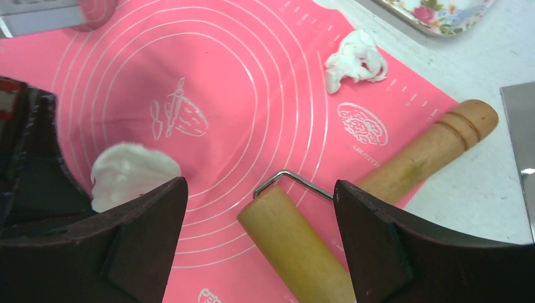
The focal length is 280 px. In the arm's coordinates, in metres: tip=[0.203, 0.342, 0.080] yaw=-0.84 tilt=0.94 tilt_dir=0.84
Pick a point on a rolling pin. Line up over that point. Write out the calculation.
Rolling pin: at (301, 259)
Where the gripper would land: (272, 179)
Error right in the image ≈ 0.021 m
Error up in the image ≈ -0.051 m
Image right, in the arm's axes = (cos(yaw), sin(yaw)) = (cos(-0.84), sin(-0.84)) = (0.667, -0.745)
Image up, in the arm's axes = (-sin(yaw), cos(yaw)) = (0.745, 0.667)
Move = error right · image right + error up · image up = 0.021 · (0.667, -0.745) + (-0.051) · (0.745, 0.667) = (-0.024, -0.050) m
Goal = tip + move = (0.203, 0.342) + (-0.024, -0.050) = (0.179, 0.292) m
Length of the move = √((-0.024)² + (-0.050)²) = 0.055 m
Lined up before moving (within 0.02 m)? 0.055 ≥ 0.02, so no
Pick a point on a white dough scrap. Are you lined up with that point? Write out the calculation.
White dough scrap: at (357, 52)
Where the gripper would land: (272, 179)
Error right in the image ≈ 0.064 m
Error up in the image ≈ 0.097 m
Image right, in the arm's axes = (cos(yaw), sin(yaw)) = (cos(-0.84), sin(-0.84)) = (0.667, -0.745)
Image up, in the arm's axes = (-sin(yaw), cos(yaw)) = (0.745, 0.667)
Move = error right · image right + error up · image up = 0.064 · (0.667, -0.745) + 0.097 · (0.745, 0.667) = (0.115, 0.017) m
Goal = tip + move = (0.203, 0.342) + (0.115, 0.017) = (0.318, 0.359) m
Length of the move = √(0.115² + 0.017²) = 0.116 m
Lined up (within 0.02 m)? 0.116 ≥ 0.02, so no
